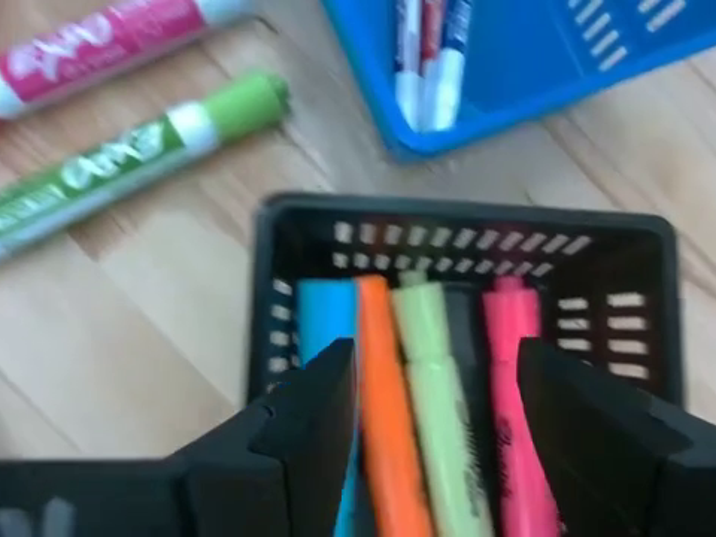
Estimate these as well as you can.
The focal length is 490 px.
How much further from the camera does point (266, 387) appear to be than point (305, 500)? Answer in a sentence. Answer: It's 5.4 cm deeper.
How much further from the camera does point (154, 240) appear to be than point (396, 509)? Answer in a sentence. Answer: It's 2.3 cm deeper.
How much further from the camera does point (166, 336) appear to be than point (376, 319)? Answer in a sentence. Answer: It's 2.3 cm deeper.
Find the depth of point (427, 382). Tell me briefly. Answer: Roughly 15.2 cm.
If you stretched a string from point (266, 387) straight to point (154, 240), how long would it be? Tell me briefly. Answer: About 8.1 cm apart.
Say how far point (166, 336) is from point (305, 500). Tell me briefly. Answer: roughly 11.8 cm
